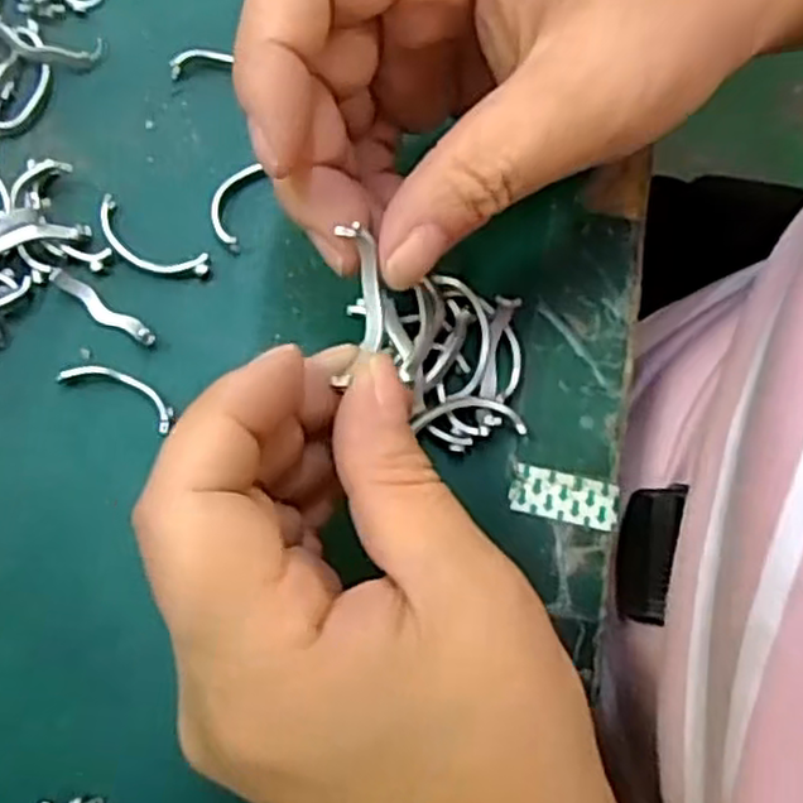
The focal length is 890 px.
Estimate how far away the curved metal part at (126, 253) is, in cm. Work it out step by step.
Edge pixels: (99, 209), (208, 275)
True size ≈ 3.6 cm
Size in the image = √((208 − 99)² + (275 − 209)²) = 127 px
Depth = focal length × true size ÷ size in the image = 890 × 3.6 ÷ 127 = 25.2 cm
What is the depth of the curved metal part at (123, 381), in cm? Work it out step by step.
Edge pixels: (63, 370), (173, 426)
True size ≈ 3.3 cm
Size in the image = √((173 − 63)² + (426 − 370)²) = 123 px
Depth = focal length × true size ÷ size in the image = 890 × 3.3 ÷ 123 = 23.9 cm
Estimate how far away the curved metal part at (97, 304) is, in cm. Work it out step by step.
Edge pixels: (51, 275), (153, 345)
True size ≈ 3.4 cm
Size in the image = √((153 − 51)² + (345 − 275)²) = 124 px
Depth = focal length × true size ÷ size in the image = 890 × 3.4 ÷ 124 = 24.4 cm
